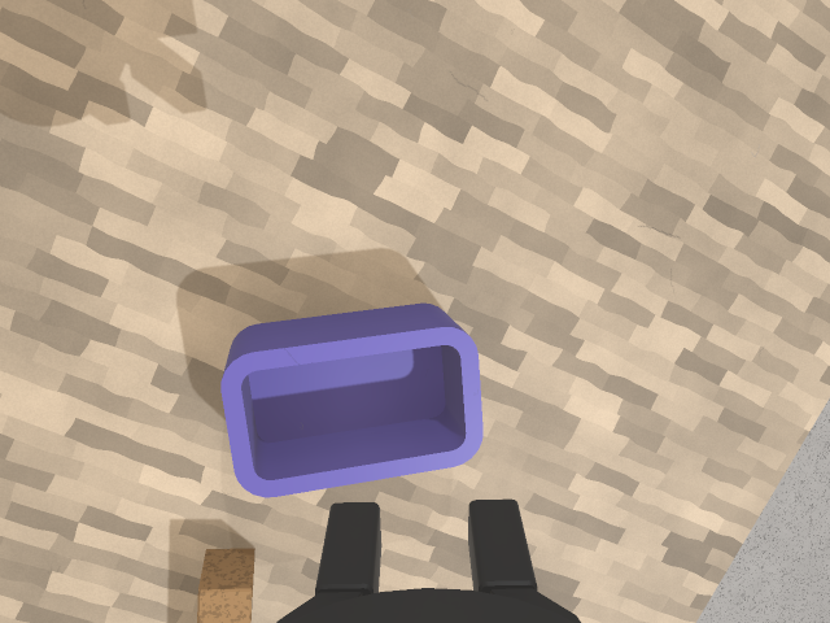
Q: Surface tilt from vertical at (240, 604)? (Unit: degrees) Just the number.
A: 90
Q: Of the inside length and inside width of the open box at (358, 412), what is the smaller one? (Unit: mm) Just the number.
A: 42
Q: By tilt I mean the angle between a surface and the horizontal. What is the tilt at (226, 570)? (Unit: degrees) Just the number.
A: 90
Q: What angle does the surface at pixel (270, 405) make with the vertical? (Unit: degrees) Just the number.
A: 90
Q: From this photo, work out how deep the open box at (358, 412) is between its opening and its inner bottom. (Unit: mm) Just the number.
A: 34
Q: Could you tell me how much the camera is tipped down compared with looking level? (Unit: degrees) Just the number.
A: 73
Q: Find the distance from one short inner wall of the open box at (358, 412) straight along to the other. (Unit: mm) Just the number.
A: 79
